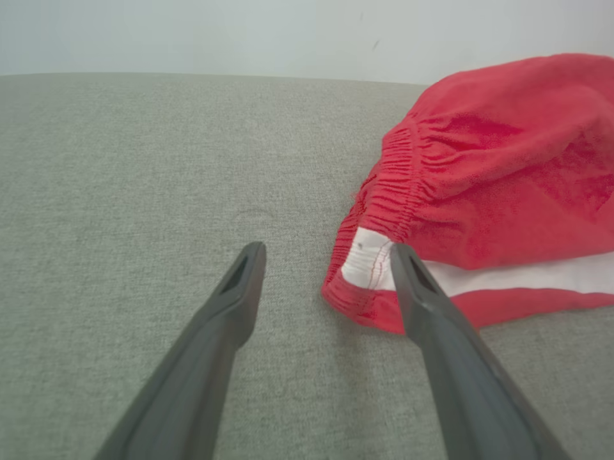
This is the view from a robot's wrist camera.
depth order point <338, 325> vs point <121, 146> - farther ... Point <121, 146>.
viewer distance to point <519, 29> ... 52.8 cm.
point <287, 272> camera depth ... 15.8 cm.
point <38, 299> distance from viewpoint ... 13.7 cm.
